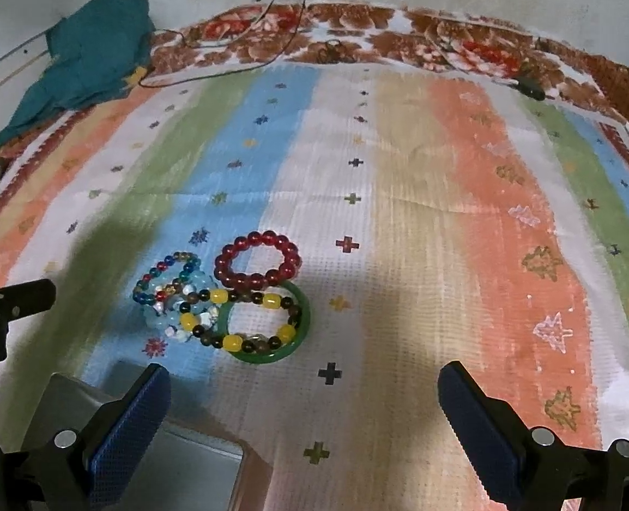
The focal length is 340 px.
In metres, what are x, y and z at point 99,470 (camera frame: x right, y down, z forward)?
(-0.050, 0.049, 0.054)

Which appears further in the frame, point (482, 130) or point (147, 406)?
point (482, 130)

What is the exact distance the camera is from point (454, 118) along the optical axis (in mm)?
441

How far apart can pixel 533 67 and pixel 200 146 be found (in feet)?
2.43

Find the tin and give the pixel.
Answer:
(181, 510)

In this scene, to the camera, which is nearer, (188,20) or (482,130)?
(482,130)

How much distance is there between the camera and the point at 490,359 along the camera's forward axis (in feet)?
0.72

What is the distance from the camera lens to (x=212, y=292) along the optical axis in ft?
0.84

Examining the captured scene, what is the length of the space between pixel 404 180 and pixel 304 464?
11.19 inches

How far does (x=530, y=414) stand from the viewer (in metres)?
0.19

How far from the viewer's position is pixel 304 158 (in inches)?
14.93

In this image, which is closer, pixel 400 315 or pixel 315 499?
pixel 315 499

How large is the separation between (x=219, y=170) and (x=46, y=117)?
0.68 meters

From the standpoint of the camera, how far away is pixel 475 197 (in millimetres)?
324

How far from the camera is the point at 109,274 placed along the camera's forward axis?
289 millimetres

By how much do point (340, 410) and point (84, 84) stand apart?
90.1 centimetres

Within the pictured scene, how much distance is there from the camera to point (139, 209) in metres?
0.35

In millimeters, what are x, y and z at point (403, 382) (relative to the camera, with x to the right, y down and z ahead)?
(61, 86, 213)

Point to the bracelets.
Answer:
(224, 303)
